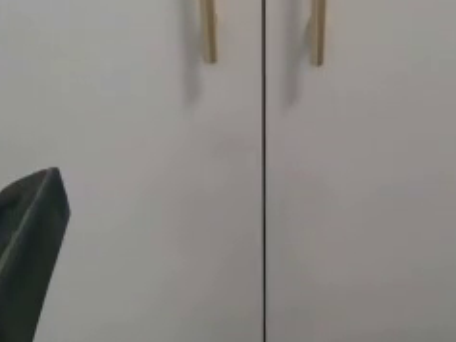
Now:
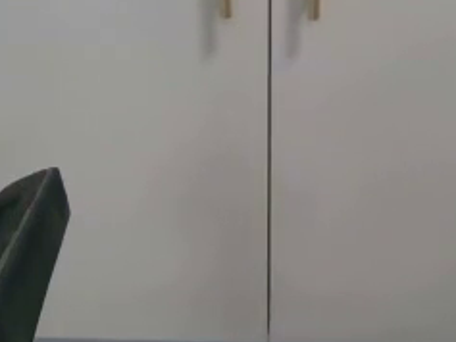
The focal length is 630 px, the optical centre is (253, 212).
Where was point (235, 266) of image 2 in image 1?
[226, 333]
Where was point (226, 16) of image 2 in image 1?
[211, 60]
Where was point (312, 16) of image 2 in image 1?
[315, 61]
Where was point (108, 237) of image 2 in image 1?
[80, 302]
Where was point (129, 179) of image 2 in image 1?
[102, 240]
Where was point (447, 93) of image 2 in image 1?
out of view
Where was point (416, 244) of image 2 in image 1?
[434, 311]
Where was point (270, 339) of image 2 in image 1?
out of view
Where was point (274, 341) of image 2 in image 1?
out of view
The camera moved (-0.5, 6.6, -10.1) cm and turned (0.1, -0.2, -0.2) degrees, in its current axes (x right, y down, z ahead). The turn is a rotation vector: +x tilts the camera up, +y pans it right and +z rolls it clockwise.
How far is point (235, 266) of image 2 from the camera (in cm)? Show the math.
Same point in image 1: (226, 333)
Lens distortion: small
With the camera's turn undone = (226, 333) rotated by (-0.1, 0.2, 0.2) degrees = (228, 334)
Parallax in y = 334 - 266 = 68 px
Pixels from centre = 334 - 212 = 122 px
Depth = (focal length × move down - pixels from centre × move ahead) / parallax = (630 × 6.6 - 122 × (-10.1)) / 68 = (4158 - (-1232.2)) / 68 = 5390.2 / 68 = 79.3 cm
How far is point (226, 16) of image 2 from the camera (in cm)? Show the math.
Same point in image 1: (211, 60)
Lens distortion: small
With the camera's turn undone = (211, 60) rotated by (-0.1, 0.2, 0.2) degrees = (214, 61)
Parallax in y = 61 - 16 = 45 px
Pixels from centre = 61 - 212 = -151 px
Depth = (focal length × move down - pixels from centre × move ahead) / parallax = (630 × 6.6 - (-151) × (-10.1)) / 45 = (4158 - 1525.1) / 45 = 2632.9 / 45 = 58.5 cm
